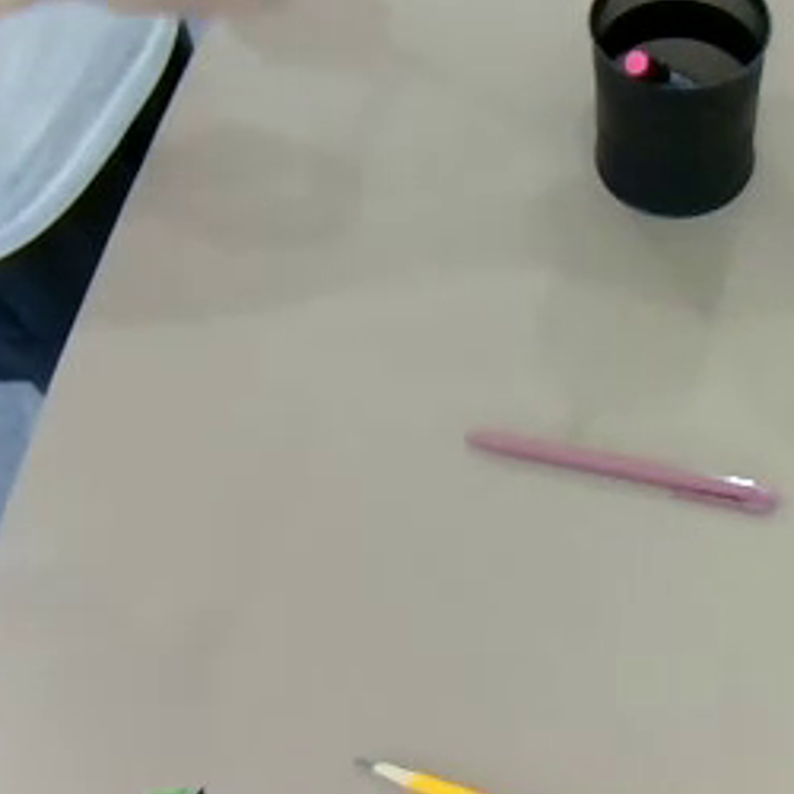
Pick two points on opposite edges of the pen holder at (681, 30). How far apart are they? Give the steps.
True span ≈ 7.1 cm
Edge pixels: (598, 87), (757, 87)
Span in the image = 757 - 598 = 159 px
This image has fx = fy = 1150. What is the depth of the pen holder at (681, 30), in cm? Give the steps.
Depth = focal length · true span / span in the image = 1150 · 7.1 / 159 = 51.4 cm
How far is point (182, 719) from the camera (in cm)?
49.1
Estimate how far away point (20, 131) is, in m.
0.661
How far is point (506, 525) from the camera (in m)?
0.511
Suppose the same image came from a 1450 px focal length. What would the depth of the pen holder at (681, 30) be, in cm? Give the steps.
Depth = focal length · true span / span in the image = 1450 · 7.1 / 159 = 64.7 cm
